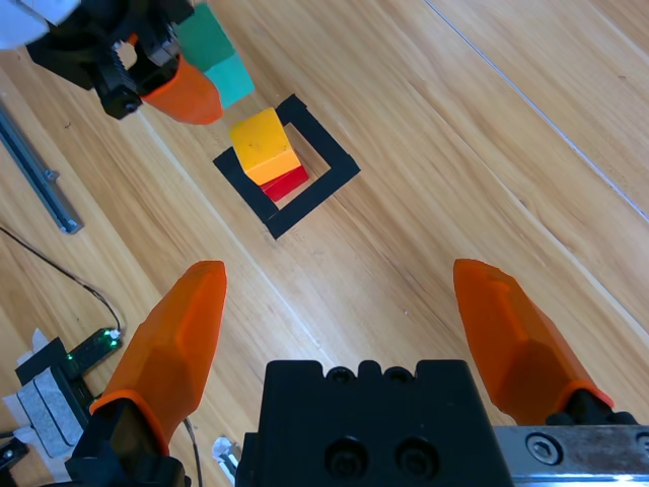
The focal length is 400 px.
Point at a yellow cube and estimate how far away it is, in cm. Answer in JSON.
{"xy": [267, 156], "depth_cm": 29.7}
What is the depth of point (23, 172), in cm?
39.6
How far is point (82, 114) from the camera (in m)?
0.41
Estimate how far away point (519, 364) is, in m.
0.10
